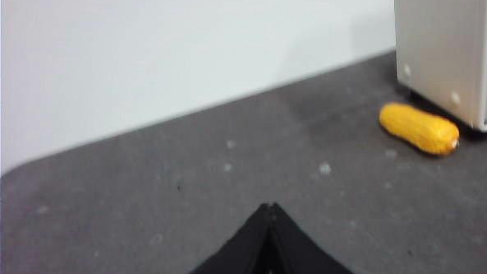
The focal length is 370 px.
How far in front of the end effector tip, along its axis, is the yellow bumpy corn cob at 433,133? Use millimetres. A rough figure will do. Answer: 326mm
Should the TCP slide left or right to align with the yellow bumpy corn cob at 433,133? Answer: right
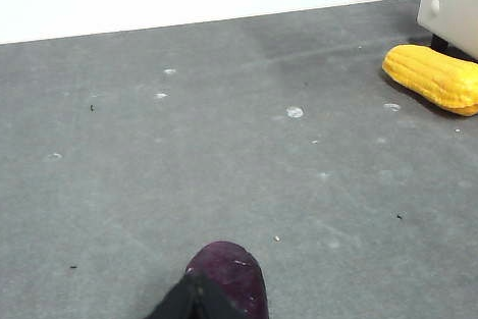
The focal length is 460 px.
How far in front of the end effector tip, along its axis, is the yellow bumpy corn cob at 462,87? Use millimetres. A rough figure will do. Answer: 297mm
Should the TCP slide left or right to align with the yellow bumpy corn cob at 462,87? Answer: right
